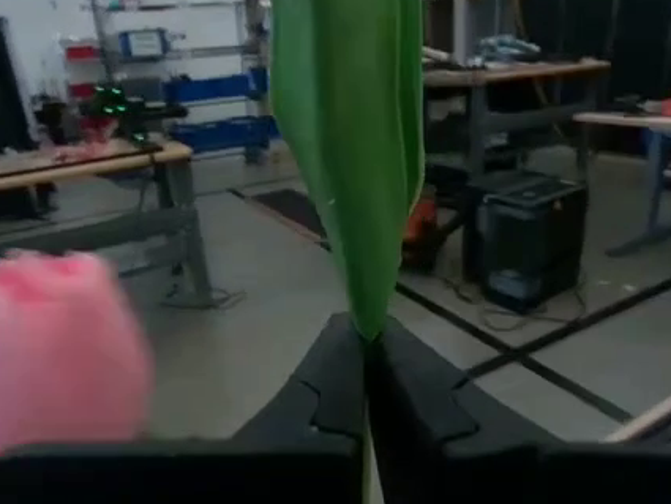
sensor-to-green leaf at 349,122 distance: 9 cm
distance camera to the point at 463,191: 290 cm
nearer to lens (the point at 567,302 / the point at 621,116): The point at 567,302
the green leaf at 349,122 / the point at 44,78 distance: 528 cm
